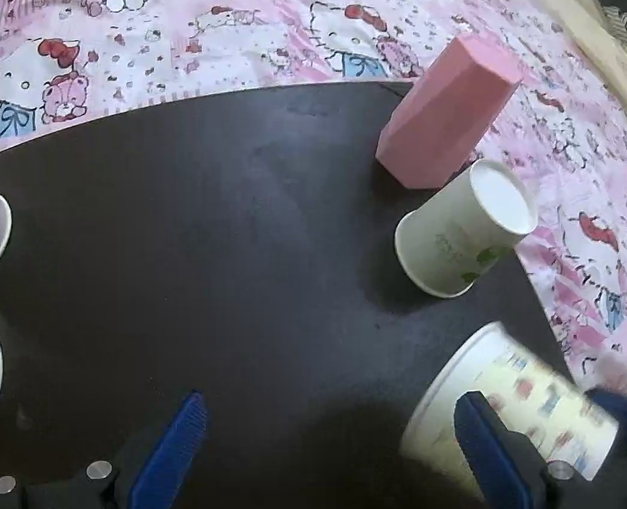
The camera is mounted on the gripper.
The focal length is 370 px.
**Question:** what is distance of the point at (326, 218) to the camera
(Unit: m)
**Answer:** The camera is 0.25 m from the point at (326, 218).

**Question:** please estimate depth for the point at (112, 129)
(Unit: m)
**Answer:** Approximately 0.24 m.

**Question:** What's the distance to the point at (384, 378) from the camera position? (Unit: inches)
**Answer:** Estimated at 8 in.

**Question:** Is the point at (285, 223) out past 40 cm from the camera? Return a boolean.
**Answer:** false

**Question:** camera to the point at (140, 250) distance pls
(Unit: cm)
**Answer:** 21 cm.

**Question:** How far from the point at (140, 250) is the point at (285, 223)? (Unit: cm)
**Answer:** Around 9 cm, point to point.

